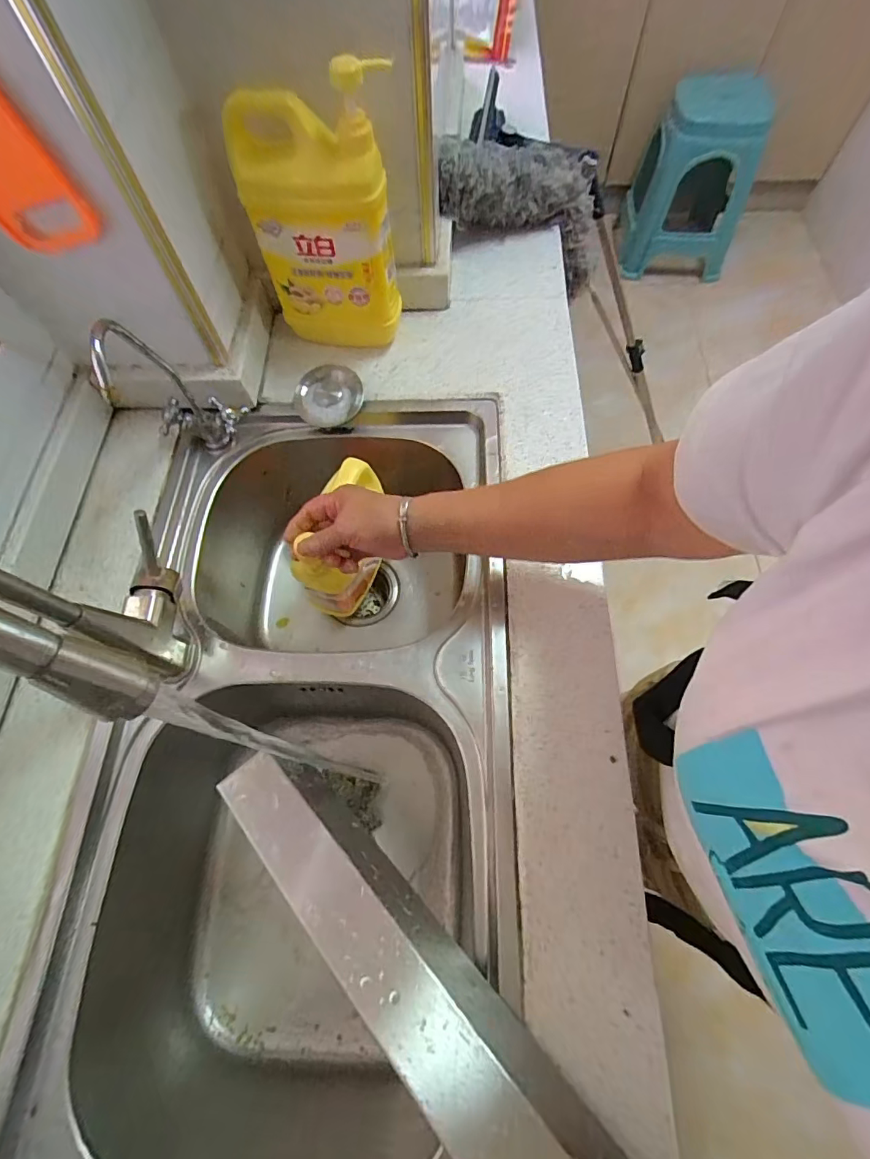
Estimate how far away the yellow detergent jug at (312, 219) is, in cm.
52.1
